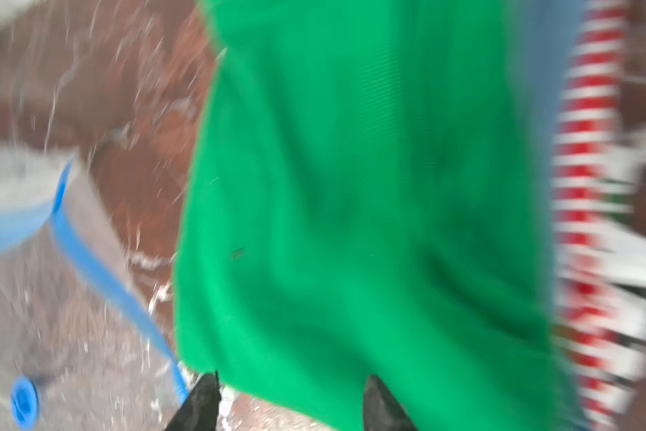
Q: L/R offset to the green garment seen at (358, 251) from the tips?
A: right 3.4 centimeters
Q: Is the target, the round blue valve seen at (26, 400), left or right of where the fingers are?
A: left
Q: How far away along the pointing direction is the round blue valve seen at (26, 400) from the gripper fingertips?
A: 16.5 centimeters
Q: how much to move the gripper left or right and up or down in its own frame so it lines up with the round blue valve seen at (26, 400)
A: left 30.5 centimeters, down 25.8 centimeters
